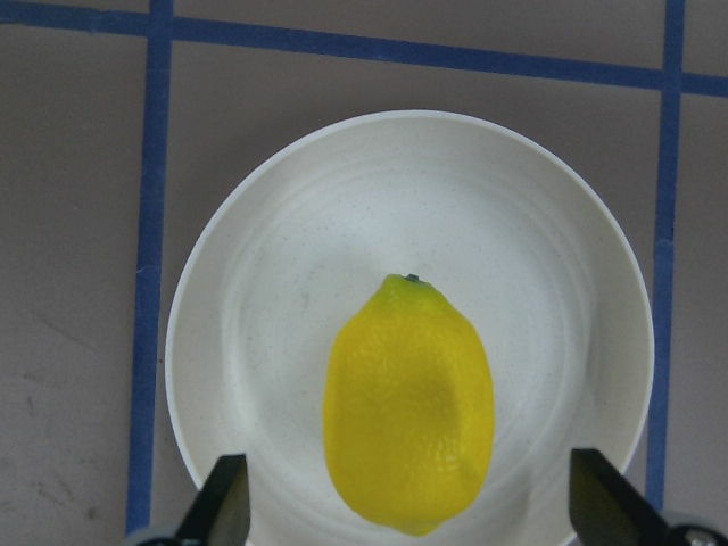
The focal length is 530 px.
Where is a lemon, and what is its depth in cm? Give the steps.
Pixel: (410, 410)
Edges: (323, 394), (494, 418)
Span in pixels = sqrt((494 - 323)^2 + (418 - 394)^2) = 173 px
Real span ≈ 6.0 cm
Depth = focal length * real span / span in pixels = 530 * 6.0 / 173 = 18.4 cm
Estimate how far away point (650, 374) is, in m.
0.221
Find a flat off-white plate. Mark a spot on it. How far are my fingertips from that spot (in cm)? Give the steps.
Where the fingertips would meet: pixel (405, 463), depth ≈ 16.0 cm
Flat off-white plate: pixel (284, 228), depth ≈ 21.9 cm
Ahead = object depth - fingertip depth = 21.9 - 16.0 = 5.9 cm
Right of the fingertips ≈ -4.5 cm
Down from the fingertips ≈ -7.6 cm
Distance = sqrt(ahead^2 + right^2 + down^2) = sqrt(5.9^2 + (-4.5)^2 + (-7.6)^2) = 10.6 cm
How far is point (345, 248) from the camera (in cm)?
22.6
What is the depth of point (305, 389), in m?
0.225
